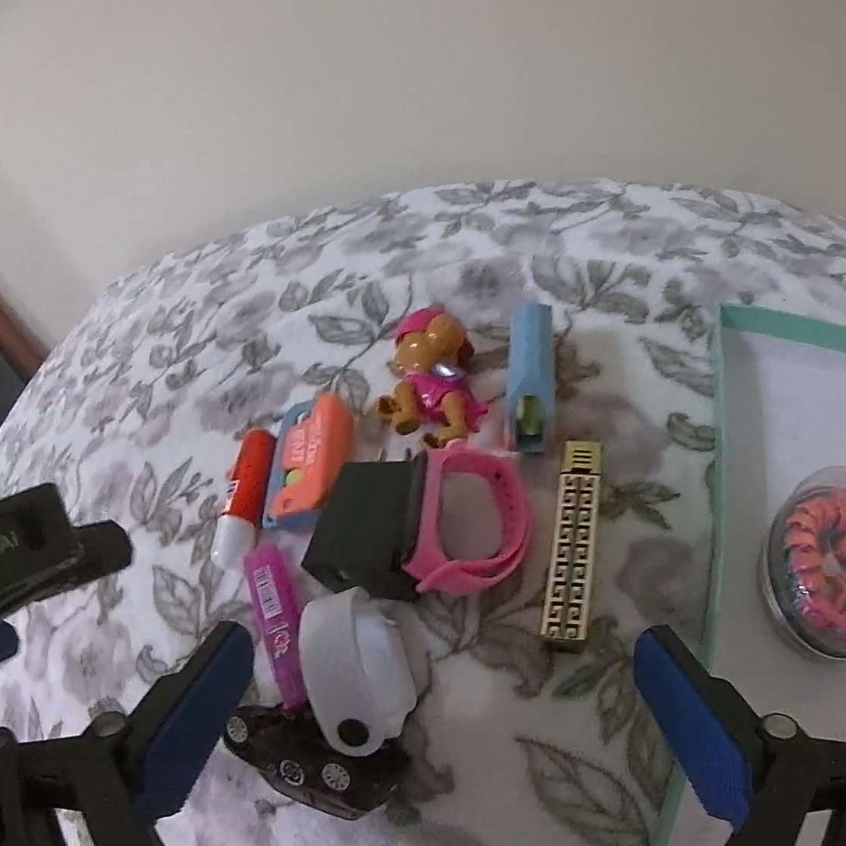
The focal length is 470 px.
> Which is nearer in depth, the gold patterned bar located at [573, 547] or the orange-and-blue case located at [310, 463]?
the gold patterned bar
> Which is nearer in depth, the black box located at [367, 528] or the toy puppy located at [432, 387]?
the black box
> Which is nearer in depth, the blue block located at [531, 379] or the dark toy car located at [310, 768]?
the dark toy car
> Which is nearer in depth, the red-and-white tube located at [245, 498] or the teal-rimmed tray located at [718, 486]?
the teal-rimmed tray
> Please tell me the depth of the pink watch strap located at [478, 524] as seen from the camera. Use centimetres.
~19.5 cm
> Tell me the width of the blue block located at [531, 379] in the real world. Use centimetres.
~1.9 cm
